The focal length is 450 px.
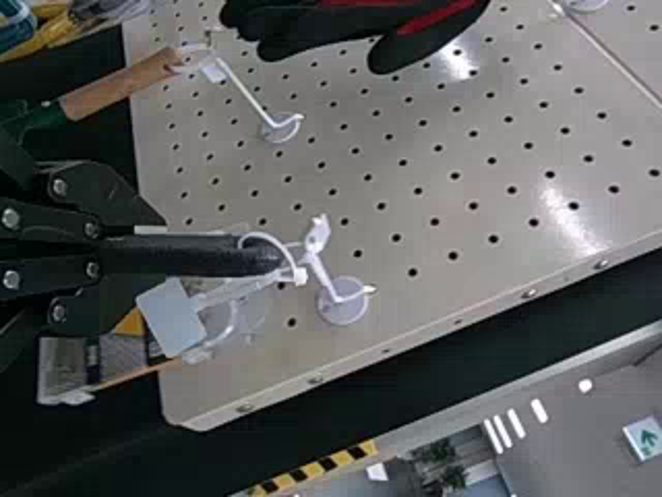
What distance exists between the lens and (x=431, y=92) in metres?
0.37

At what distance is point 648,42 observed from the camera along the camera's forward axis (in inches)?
13.28

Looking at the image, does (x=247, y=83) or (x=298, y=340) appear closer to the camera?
(x=298, y=340)

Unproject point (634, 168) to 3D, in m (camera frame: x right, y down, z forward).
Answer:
(0.204, -0.054, 0.294)

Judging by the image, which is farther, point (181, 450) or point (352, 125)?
point (352, 125)

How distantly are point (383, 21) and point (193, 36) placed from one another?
11.14 inches

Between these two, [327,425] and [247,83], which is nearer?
[327,425]

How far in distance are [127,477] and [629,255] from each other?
36.9 cm

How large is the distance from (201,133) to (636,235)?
0.35m

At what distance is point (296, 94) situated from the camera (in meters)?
0.41

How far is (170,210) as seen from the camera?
1.243 ft

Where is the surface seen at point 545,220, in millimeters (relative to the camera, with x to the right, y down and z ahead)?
(142, -19, 292)

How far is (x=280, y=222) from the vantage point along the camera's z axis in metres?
0.34

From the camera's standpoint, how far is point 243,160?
38.3 cm

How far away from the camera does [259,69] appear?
43.3 cm

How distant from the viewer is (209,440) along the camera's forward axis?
312mm

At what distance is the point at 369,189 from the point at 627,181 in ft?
0.58
